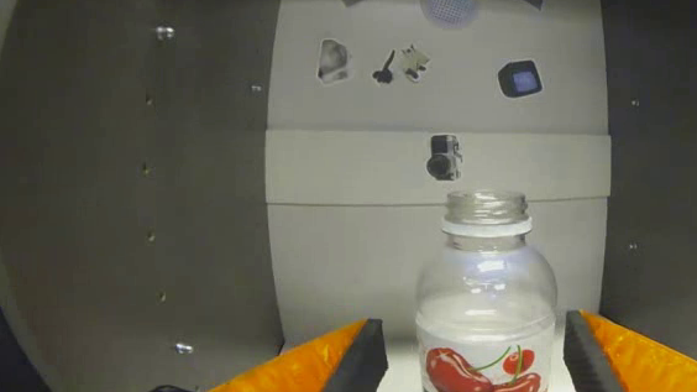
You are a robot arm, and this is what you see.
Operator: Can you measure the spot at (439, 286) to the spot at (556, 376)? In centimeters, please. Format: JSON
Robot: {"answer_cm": 23.8}
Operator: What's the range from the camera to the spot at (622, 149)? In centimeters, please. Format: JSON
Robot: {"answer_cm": 33.8}
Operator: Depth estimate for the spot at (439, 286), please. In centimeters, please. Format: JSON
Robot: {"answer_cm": 16.3}
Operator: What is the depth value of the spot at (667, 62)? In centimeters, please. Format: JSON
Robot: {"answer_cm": 25.2}
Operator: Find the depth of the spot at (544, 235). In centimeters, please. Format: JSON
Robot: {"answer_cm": 37.1}
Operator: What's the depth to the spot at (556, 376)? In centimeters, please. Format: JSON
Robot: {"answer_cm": 29.3}
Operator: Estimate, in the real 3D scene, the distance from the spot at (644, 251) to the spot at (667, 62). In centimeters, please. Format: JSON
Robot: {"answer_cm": 21.2}
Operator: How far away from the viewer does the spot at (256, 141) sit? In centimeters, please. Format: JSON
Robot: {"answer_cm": 35.3}
